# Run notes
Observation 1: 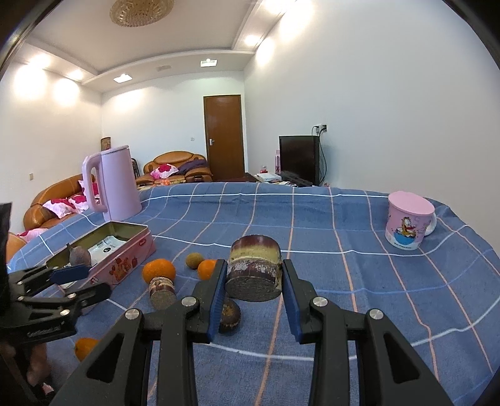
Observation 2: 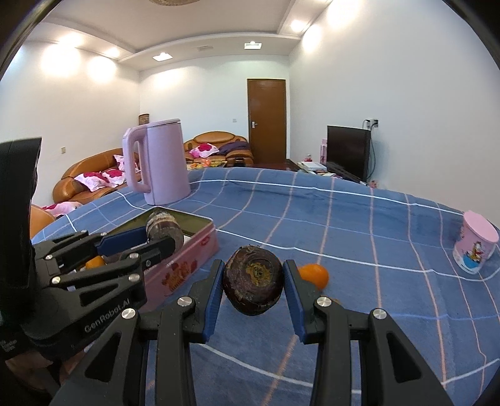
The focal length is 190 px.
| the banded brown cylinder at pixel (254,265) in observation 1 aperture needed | 3 centimetres |
